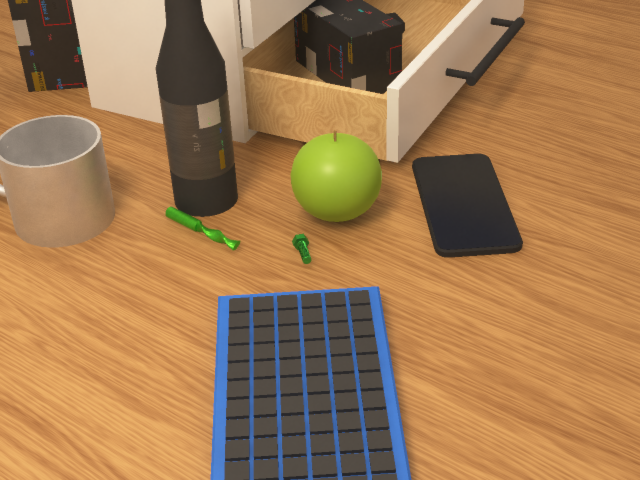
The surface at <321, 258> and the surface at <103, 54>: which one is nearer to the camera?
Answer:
surface at <321, 258>
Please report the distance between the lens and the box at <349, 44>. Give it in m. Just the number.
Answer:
1.031
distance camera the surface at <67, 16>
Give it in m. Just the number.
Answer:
1.092
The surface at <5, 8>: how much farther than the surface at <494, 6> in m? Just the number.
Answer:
0.213
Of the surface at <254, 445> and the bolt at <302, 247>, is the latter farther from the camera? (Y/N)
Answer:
Y
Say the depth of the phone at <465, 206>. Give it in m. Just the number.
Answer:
0.906
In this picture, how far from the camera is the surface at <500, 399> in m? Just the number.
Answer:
0.718
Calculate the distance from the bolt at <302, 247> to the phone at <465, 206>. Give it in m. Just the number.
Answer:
0.158
